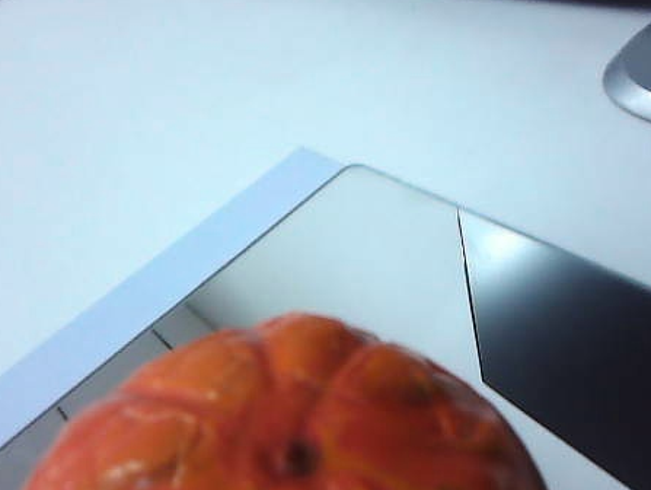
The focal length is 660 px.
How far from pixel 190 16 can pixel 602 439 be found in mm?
295

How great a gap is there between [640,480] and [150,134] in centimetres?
21.5

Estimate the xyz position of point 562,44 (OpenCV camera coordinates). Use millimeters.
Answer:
(90, -76, 248)

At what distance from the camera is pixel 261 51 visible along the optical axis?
30.2 centimetres

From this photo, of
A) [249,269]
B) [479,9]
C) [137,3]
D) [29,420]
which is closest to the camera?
[29,420]

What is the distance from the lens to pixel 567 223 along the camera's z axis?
0.180 metres

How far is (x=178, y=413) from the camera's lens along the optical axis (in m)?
0.076

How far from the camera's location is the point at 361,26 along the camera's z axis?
0.298 metres

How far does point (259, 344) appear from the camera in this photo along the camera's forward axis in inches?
3.38

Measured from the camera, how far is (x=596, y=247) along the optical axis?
171 mm

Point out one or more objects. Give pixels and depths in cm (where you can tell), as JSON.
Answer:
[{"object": "mirror", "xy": [377, 245]}, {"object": "orange", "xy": [283, 480], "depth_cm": 6.9}]

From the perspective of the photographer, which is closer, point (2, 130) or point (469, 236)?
point (469, 236)

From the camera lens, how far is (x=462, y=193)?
0.200 metres

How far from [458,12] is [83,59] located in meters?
0.184

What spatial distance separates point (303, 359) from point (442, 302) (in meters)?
0.093

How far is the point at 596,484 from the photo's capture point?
0.126 meters

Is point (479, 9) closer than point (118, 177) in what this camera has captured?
No

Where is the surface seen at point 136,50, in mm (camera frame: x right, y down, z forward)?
(-92, -95, 334)
